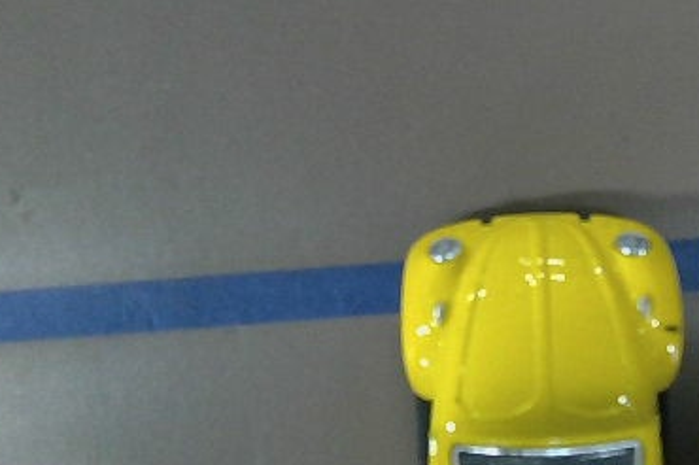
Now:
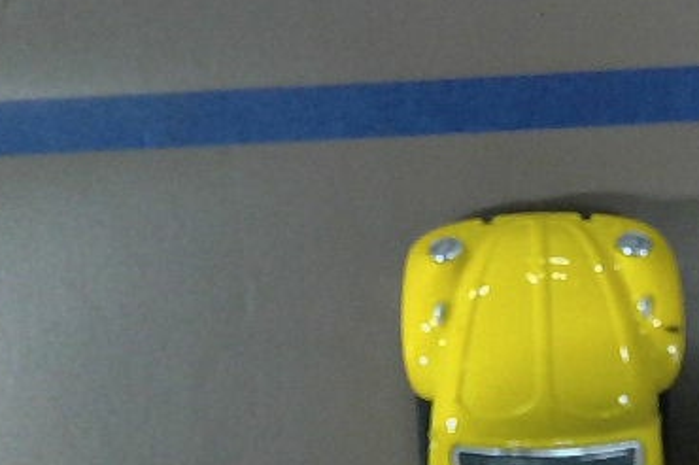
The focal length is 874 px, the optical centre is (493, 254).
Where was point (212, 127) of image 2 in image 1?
[217, 309]
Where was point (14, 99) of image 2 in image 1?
[26, 287]
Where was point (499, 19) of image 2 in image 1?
[492, 201]
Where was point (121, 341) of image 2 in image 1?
out of view
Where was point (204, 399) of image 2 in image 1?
out of view
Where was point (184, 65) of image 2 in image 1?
[188, 251]
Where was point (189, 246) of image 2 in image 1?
[199, 421]
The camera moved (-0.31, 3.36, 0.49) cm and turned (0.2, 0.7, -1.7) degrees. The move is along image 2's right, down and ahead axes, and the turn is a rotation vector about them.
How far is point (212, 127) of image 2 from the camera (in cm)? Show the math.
Same point in image 1: (217, 309)
Lens distortion: small
With the camera's turn undone = (217, 309) rotated by (-0.2, -0.7, 1.7) degrees = (204, 304)
Parallax in y = 304 - 127 = 177 px
Pixels from centre = 304 - 254 = 50 px
Depth = (focal length · move down - pixels from centre · move ahead) / parallax = (874 · 3.36 - 50 · 0.49) / 177 = (2936.64 - 24.5) / 177 = 2912.14 / 177 = 16.5 cm
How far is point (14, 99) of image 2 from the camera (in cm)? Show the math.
Same point in image 1: (26, 287)
Lens distortion: small
With the camera's turn undone = (26, 287) rotated by (-0.2, -0.7, 1.7) degrees = (11, 276)
Parallax in y = 276 - 99 = 177 px
Pixels from centre = 276 - 254 = 22 px
Depth = (focal length · move down - pixels from centre · move ahead) / parallax = (874 · 3.36 - 22 · 0.49) / 177 = (2936.64 - 10.78) / 177 = 2925.86 / 177 = 16.5 cm
